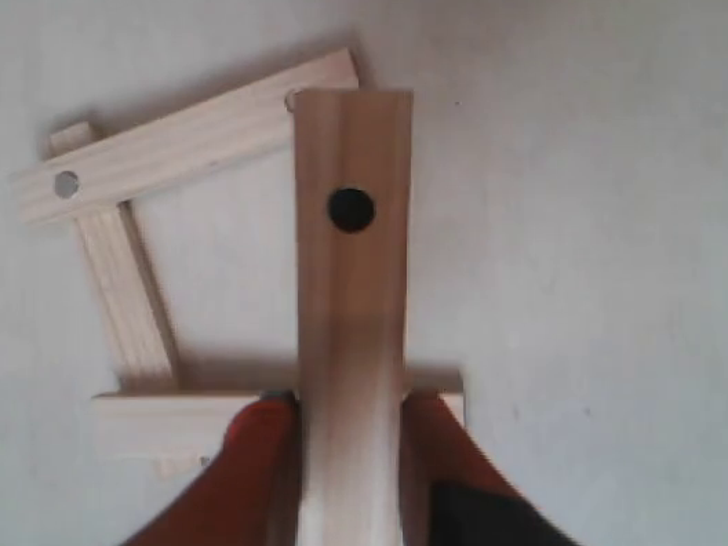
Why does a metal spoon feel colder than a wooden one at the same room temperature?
Metal conducts heat away from your skin faster than wood does, so it feels colder.
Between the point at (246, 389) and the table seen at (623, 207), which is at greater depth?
the point at (246, 389)
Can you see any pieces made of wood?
Yes, there are several light wooden strips in view.
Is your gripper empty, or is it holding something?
It appears to be holding a wooden strip between its fingers.
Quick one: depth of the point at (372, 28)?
approximately 7.6 inches
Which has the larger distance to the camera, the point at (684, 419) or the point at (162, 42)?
the point at (162, 42)
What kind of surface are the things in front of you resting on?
They are on a plain, pale, off-white or greyish flat surface.
